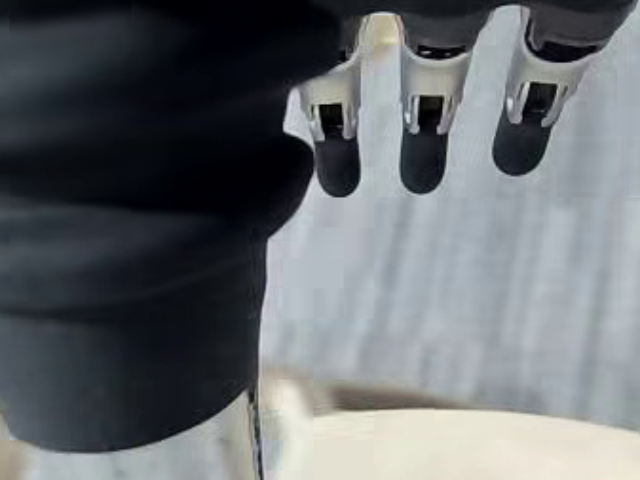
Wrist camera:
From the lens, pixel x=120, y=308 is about 0.056m away.
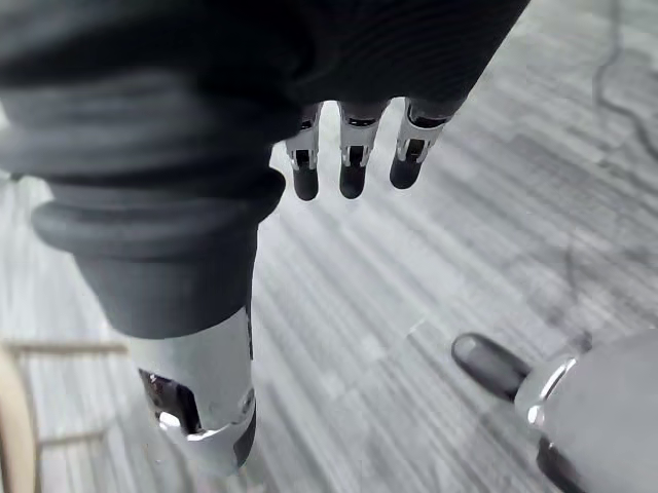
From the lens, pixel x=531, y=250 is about 0.542m away.
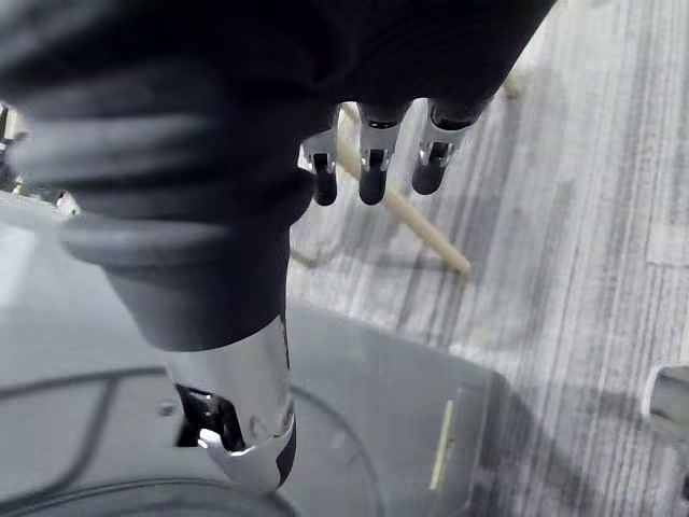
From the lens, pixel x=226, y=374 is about 0.055m away.
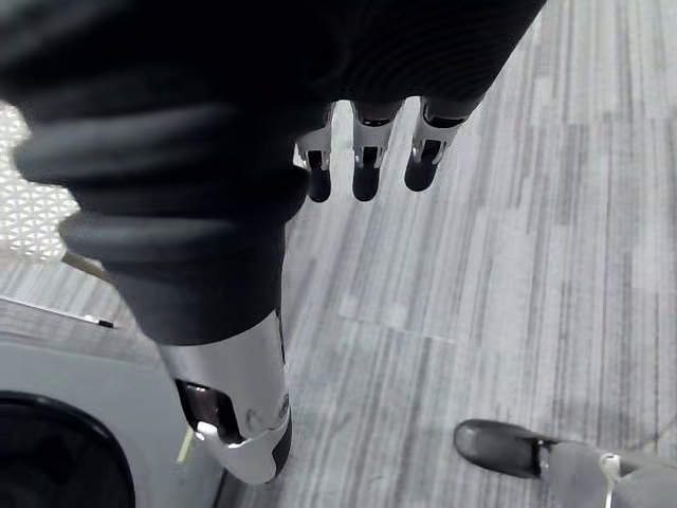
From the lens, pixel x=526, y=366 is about 0.506m away.
